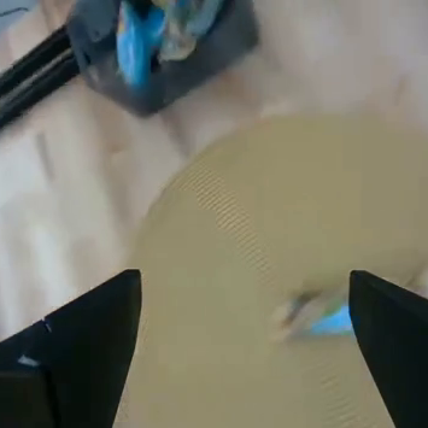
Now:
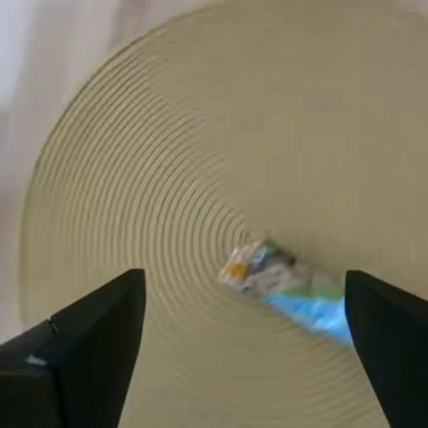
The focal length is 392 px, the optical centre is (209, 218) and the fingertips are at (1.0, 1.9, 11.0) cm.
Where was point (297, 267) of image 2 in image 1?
[320, 297]
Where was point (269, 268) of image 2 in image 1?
[302, 308]
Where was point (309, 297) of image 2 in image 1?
[329, 314]
